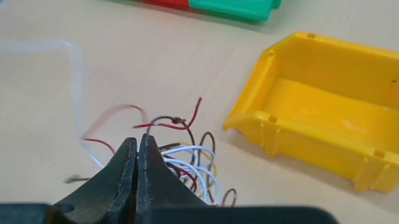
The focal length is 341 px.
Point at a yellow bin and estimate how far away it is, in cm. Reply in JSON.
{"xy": [357, 48], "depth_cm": 33.3}
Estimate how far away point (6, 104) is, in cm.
52.4
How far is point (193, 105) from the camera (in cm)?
43.7
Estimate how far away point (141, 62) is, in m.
0.503
